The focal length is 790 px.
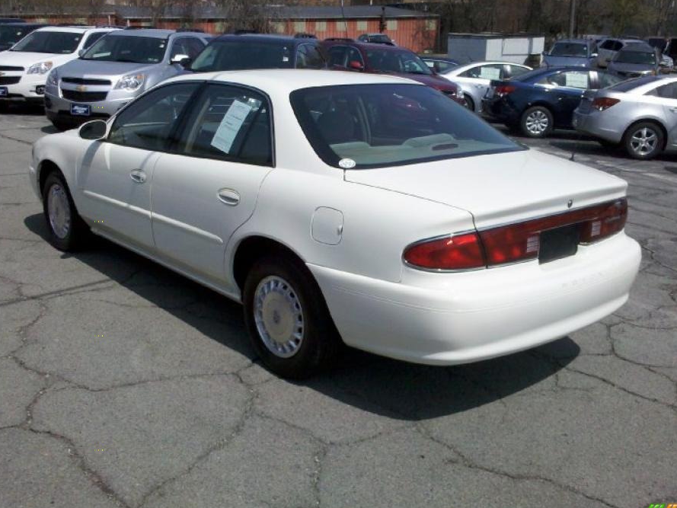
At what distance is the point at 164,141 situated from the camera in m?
5.00

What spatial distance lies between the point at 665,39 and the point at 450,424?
129ft

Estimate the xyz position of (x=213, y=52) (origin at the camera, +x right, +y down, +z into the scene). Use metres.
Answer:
(-1.98, -3.19, 12.43)

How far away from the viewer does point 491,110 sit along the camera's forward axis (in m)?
16.1

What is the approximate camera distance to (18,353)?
4.43 m

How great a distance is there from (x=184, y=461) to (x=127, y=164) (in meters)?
2.46

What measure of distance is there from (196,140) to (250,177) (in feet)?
2.31

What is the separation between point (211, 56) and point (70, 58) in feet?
14.8

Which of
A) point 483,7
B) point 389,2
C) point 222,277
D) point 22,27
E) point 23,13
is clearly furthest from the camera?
point 389,2

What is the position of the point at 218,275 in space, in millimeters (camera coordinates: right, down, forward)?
(-688, 123, 4515)

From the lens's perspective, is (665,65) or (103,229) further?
(665,65)

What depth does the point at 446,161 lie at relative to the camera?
418cm

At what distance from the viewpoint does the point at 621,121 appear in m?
12.9

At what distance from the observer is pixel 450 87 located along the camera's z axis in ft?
48.4

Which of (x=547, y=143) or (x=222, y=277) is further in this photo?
(x=547, y=143)

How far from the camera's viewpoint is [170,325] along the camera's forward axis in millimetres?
4890

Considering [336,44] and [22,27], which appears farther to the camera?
[22,27]

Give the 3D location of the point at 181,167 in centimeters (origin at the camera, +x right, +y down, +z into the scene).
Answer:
(-94, -52, 472)

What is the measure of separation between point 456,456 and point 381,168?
144cm

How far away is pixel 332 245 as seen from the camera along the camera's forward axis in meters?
3.70

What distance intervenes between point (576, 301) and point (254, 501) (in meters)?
1.80

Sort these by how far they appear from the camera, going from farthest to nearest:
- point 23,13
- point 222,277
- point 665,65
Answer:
point 23,13 > point 665,65 > point 222,277

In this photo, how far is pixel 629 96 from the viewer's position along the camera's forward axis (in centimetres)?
1299
